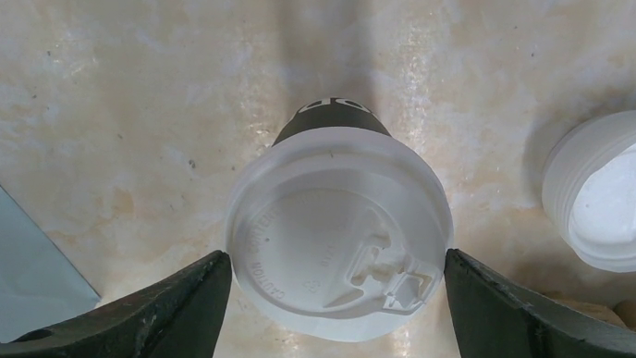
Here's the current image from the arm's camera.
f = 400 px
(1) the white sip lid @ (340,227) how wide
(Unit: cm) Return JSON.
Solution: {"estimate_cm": 7.9}
